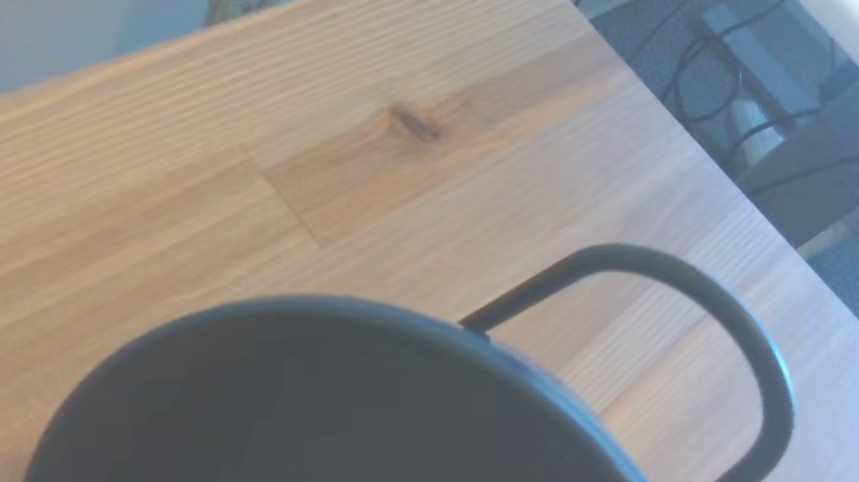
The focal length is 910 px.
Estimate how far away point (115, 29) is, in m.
0.847
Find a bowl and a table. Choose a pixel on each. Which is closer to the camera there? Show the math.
Bowl: pixel (341, 457), depth ≈ 18.7 cm
Table: pixel (192, 145), depth ≈ 28.7 cm
Depths: 18.7 < 28.7
Closer: bowl
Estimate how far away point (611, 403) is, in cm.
30.0
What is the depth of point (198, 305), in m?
0.260
